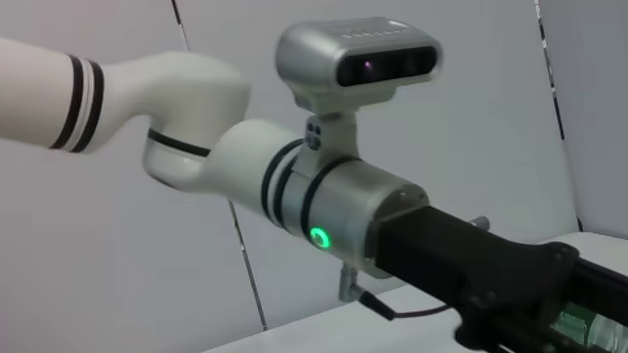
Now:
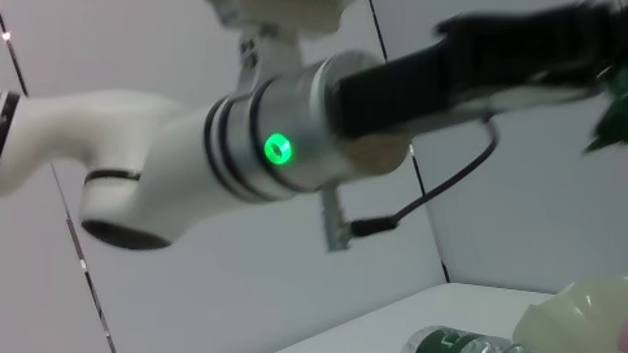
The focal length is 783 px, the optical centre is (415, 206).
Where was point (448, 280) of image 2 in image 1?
[581, 229]
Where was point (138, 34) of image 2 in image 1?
out of view
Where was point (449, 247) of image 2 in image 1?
[586, 193]
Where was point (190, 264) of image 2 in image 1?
hidden
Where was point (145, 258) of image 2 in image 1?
hidden
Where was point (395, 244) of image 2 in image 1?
[528, 187]
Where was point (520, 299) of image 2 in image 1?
out of view
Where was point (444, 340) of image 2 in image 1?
hidden
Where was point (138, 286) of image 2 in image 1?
hidden
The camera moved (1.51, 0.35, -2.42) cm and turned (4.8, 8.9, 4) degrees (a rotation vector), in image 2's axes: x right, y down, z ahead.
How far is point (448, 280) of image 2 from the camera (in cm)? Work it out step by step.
In image 1: (581, 229)
Lens distortion: small
With the camera's turn undone = (581, 229) rotated by (-4.8, -8.9, -4) degrees = (461, 287)
Parallax in x = 461 − 448 = 13 px
Pixels from centre = 461 − 415 = 46 px
Depth = (focal length × move right − pixels from centre × move ahead) ÷ parallax = (783 × 1.51 − 46 × (-2.42)) ÷ 13 = (1182.33 − (-111.32)) ÷ 13 = 1293.65 ÷ 13 = 99.5 cm
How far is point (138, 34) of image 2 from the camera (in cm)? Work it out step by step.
In image 1: out of view, so can't triangulate
Estimated depth ≈ 84.6 cm
